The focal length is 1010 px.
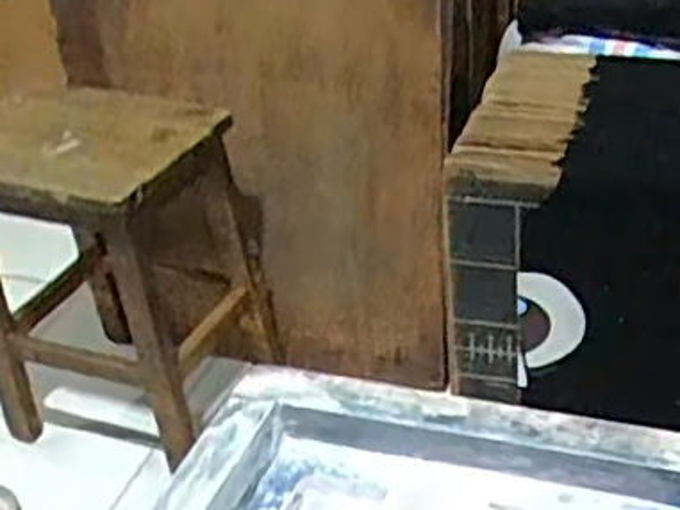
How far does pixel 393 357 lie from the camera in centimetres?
189.5

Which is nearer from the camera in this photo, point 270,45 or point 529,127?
point 529,127

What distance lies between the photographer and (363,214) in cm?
175.6

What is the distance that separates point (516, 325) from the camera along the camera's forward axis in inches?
56.41

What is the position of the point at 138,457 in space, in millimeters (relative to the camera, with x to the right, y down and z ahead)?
(-358, 366, 1860)

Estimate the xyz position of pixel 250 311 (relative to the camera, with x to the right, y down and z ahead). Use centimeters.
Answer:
(-15.5, 10.3, 184.7)

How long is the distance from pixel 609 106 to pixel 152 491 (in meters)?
1.014

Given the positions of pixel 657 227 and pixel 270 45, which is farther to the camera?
pixel 270 45

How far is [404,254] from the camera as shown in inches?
70.82

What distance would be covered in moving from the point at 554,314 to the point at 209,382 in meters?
1.082

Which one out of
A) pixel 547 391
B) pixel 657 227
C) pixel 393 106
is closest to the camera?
pixel 657 227

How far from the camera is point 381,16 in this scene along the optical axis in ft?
5.227

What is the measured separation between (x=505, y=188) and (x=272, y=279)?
61.5cm

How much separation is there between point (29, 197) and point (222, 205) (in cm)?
33.1

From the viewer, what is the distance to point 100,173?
149.7 centimetres

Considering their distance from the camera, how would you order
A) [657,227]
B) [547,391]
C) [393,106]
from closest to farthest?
[657,227], [547,391], [393,106]

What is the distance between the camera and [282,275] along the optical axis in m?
1.819

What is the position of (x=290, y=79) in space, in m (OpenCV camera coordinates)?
(-0.079, -0.294, 1.790)

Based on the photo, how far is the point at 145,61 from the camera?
1.893 meters

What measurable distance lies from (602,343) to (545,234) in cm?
19.1

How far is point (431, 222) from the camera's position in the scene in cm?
175.1

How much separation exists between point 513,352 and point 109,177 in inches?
24.34

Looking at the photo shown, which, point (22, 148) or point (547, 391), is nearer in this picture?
point (547, 391)
